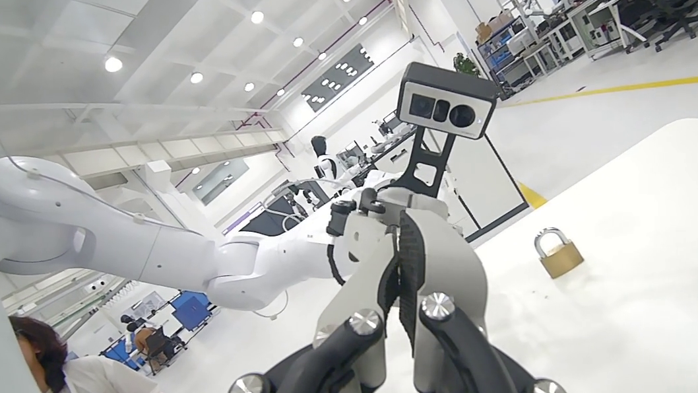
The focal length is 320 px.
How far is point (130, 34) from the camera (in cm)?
339.7
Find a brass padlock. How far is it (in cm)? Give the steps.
Pixel: (566, 255)
Edges: (540, 260), (570, 241)
Apparent span = sqrt((570 - 540)**2 + (260 - 241)**2) = 36 px
Physical span ~ 4.3 cm
Distance = focal length * physical span / apparent span = 320 * 4.3 / 36 = 38.2 cm
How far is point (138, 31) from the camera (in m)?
3.424
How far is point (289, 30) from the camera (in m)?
5.499
